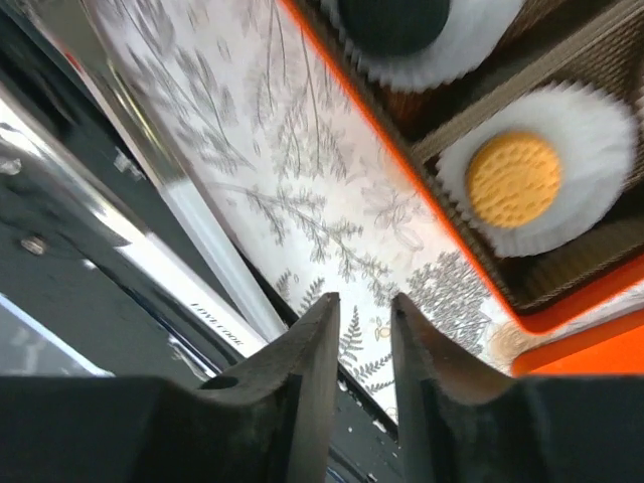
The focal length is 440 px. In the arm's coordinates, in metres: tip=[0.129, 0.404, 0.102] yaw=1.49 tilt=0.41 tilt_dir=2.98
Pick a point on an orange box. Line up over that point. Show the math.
Orange box: pixel (601, 27)
Going straight down, the gripper lands at: (359, 199)
Error right in the image ≈ 0.092 m
Error up in the image ≈ 0.083 m
Image right, in the arm's axes = (cos(yaw), sin(yaw)) = (cos(1.49), sin(1.49)) = (0.081, 0.997)
Image up, in the arm's axes = (-sin(yaw), cos(yaw)) = (-0.997, 0.081)
Move = error right * image right + error up * image up = 0.092 * (0.081, 0.997) + 0.083 * (-0.997, 0.081) = (-0.075, 0.098) m
Goal = tip + move = (0.129, 0.404) + (-0.075, 0.098) = (0.054, 0.502) m
Length of the move = sqrt((-0.075)^2 + 0.098^2) = 0.123 m
Lined up before the move (within 0.02 m)? 0.123 >= 0.02, so no
